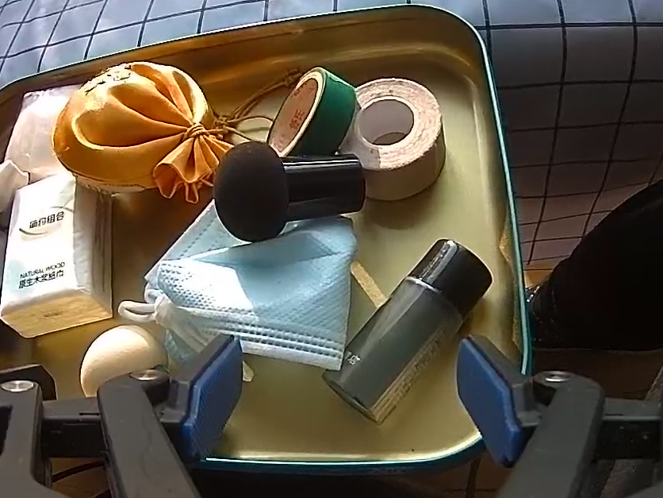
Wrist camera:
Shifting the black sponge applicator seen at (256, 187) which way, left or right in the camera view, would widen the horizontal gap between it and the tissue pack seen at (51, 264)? right
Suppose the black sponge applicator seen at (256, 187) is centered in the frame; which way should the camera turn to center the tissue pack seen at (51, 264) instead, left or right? left
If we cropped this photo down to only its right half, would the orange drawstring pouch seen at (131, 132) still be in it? no
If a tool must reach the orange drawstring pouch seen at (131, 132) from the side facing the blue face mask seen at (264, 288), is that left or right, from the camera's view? right
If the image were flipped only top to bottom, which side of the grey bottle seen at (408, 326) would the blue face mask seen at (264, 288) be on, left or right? left
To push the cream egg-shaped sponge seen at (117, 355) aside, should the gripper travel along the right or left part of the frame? left
